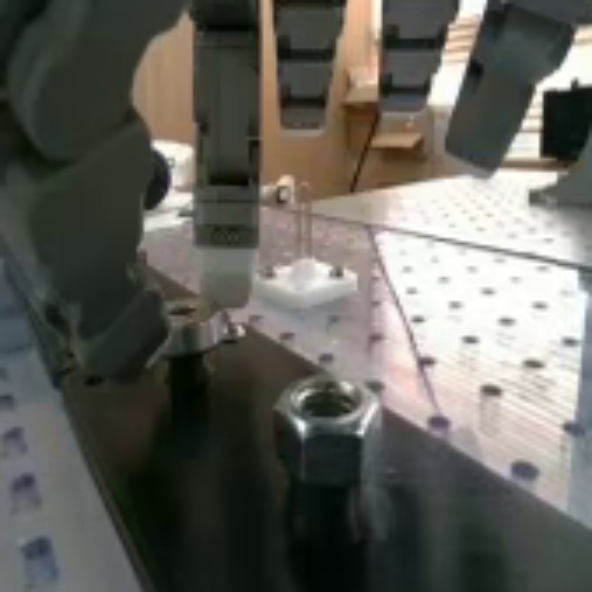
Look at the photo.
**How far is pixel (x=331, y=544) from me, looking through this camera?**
~8.7 cm.

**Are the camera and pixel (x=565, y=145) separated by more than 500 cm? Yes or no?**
No.

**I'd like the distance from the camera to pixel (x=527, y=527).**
~8.9 cm.

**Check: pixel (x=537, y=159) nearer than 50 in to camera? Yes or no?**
No.

